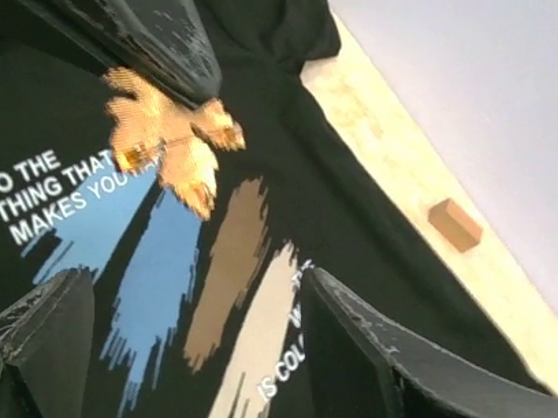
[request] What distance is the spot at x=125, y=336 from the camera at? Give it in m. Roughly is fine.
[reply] 0.36 m
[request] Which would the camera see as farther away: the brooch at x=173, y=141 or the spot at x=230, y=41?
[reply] The spot at x=230, y=41
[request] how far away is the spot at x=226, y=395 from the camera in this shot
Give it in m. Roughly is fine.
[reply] 0.38 m
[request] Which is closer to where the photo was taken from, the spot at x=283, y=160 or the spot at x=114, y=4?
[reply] The spot at x=114, y=4
